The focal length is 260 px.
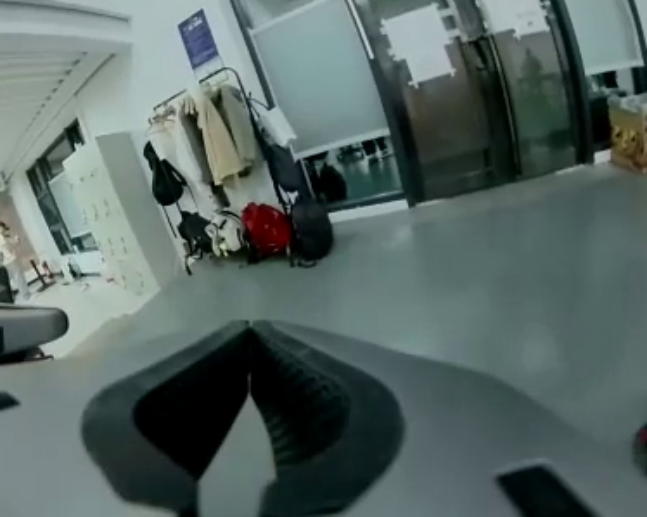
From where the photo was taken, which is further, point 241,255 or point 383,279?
point 241,255

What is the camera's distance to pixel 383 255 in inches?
71.63

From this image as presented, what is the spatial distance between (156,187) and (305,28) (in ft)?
6.530

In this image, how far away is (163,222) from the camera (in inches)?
99.93

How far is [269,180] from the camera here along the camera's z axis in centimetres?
210.4

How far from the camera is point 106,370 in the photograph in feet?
4.170

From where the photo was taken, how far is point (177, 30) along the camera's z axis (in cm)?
142.3

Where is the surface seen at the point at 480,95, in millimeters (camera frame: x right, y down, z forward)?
(1346, -1187, 1784)

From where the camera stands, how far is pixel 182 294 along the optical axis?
6.390ft

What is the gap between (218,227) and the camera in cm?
206.4

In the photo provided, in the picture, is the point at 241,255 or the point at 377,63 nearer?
the point at 377,63

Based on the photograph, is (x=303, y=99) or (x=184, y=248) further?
(x=184, y=248)

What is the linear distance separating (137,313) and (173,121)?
164.5 cm

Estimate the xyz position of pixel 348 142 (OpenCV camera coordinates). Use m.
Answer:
(0.258, -1.000, 2.181)

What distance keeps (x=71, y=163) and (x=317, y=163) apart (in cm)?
275.7

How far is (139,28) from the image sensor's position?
1.401 metres

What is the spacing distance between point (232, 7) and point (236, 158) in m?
1.523

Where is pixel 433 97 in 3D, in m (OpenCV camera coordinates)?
(0.958, -1.213, 1.848)

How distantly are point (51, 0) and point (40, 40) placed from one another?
364 mm

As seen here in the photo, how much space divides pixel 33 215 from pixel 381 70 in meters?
7.182

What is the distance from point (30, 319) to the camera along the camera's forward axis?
126mm
